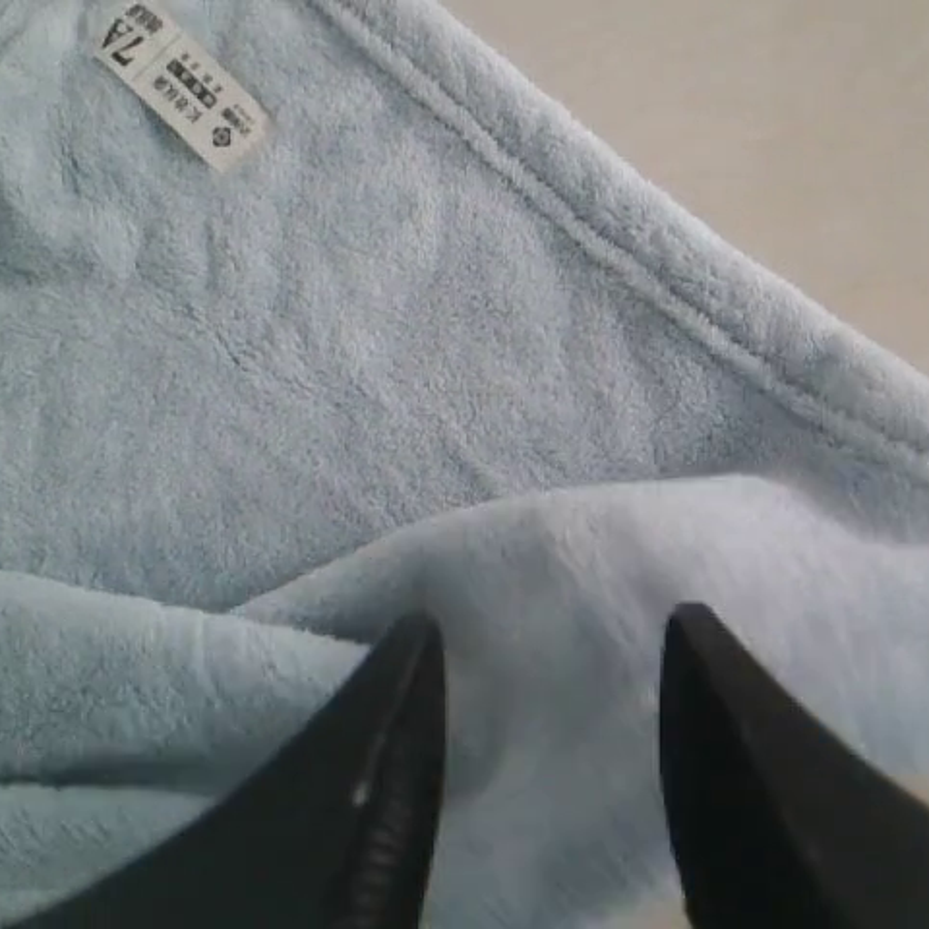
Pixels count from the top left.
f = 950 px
Tell me: right or left, which way does the small white tag have to move to be centred across the width of the photo? Right.
For the gripper to back away from the small white tag, is the correct image-space direction up or down? Down.
The location of the towel at (333, 386): how do I move the small white tag at (144, 47) there, using the camera's left/right, up/down and forward/back? I need it in inches. 2.2 inches to the right / 3.5 inches down / 0.9 inches back.
